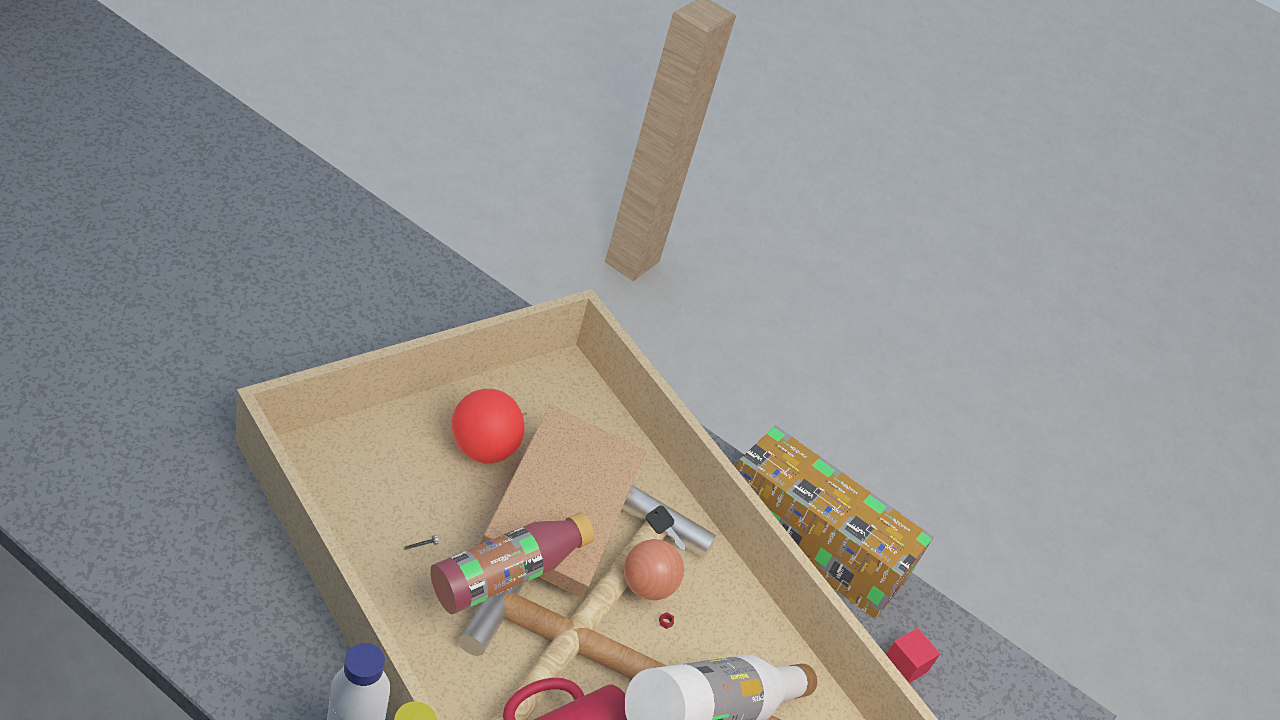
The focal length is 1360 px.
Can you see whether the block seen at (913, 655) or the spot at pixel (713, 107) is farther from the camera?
The spot at pixel (713, 107), it's more distant.

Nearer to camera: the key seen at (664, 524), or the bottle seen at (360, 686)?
Closer: the bottle

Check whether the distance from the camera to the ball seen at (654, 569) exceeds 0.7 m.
Yes

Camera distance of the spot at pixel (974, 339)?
It's roughly 3.19 m from the lens.

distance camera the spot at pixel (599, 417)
I'd estimate 1.45 m.

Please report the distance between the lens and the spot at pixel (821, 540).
Roughly 1.34 m.

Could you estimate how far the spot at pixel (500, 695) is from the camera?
Depth: 1.19 m.

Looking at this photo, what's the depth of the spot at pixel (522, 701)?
Roughly 1.16 m from the viewpoint.

